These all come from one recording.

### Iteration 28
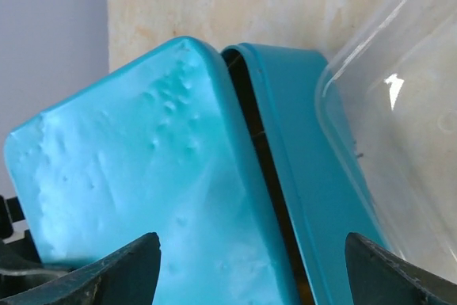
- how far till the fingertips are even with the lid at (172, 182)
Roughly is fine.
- roughly 0.04 metres

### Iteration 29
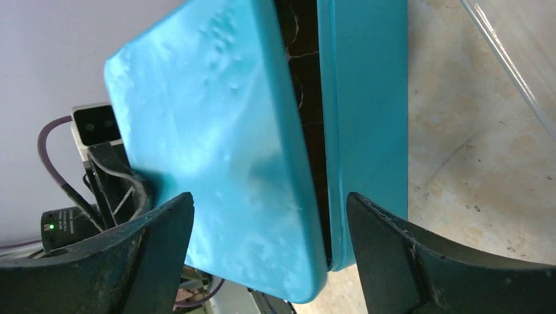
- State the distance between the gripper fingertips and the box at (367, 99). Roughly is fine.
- roughly 0.07 metres
